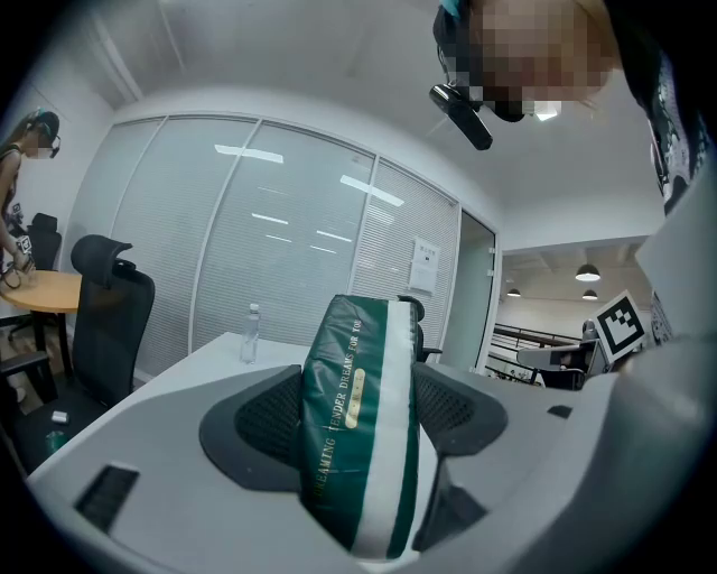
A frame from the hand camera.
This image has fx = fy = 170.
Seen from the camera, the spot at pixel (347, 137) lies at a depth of 1.27 m.
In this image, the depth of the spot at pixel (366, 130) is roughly 1.33 m.
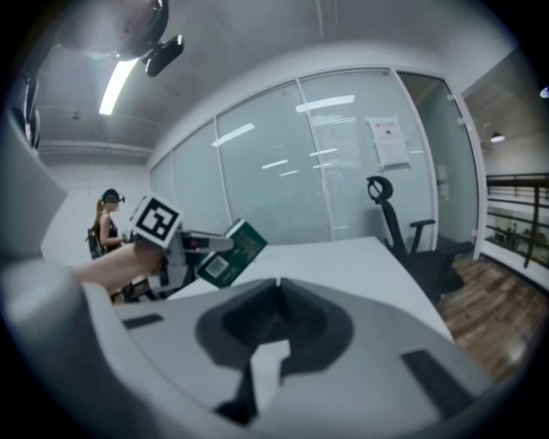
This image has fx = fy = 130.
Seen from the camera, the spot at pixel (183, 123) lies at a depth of 1.60 m.
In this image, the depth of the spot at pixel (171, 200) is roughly 1.89 m.
